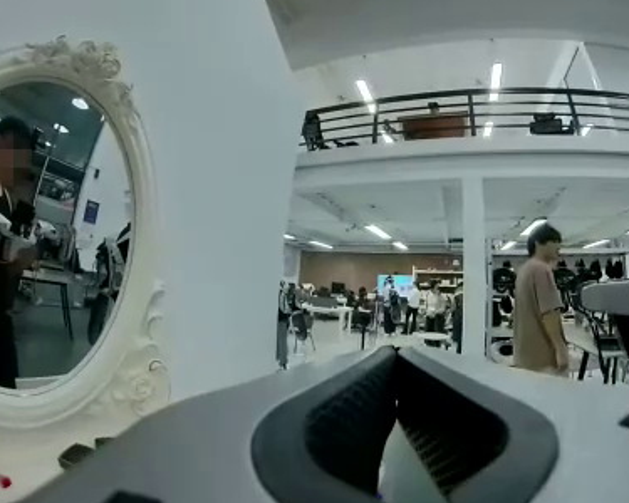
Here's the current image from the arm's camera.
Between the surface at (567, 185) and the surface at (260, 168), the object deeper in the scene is the surface at (567, 185).
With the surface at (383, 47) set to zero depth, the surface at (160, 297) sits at -2.67 m.
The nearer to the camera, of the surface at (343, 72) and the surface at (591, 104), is the surface at (591, 104).
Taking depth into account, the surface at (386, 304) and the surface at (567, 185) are 4.43 m apart.
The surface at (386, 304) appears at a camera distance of 5.69 m.
